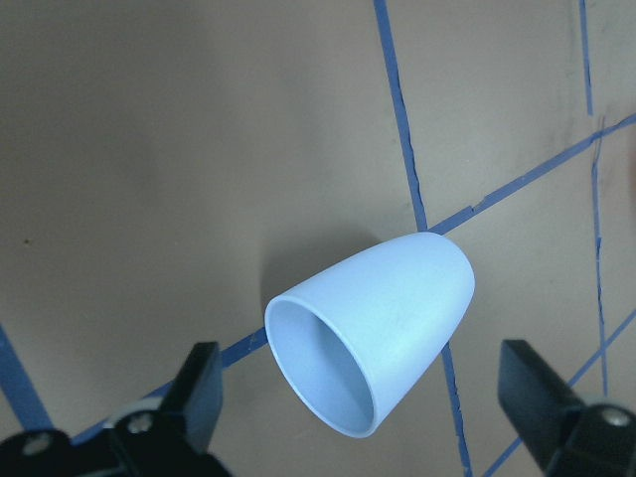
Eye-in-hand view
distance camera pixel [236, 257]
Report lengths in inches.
Pixel [236, 257] has a depth from the camera of 9.3 in.
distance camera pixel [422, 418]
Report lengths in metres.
Looking through the camera, pixel [422, 418] is about 0.343 m away.
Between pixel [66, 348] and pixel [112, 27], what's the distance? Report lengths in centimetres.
A straight line from pixel [66, 348] to pixel [112, 27] would be 13.5 cm long.
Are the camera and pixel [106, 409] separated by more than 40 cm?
No.
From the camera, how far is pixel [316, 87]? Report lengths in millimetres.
From the viewpoint of this photo, pixel [316, 87] is 253 mm away.
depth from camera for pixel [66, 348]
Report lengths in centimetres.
Pixel [66, 348] lies at roughly 19.5 cm from the camera.
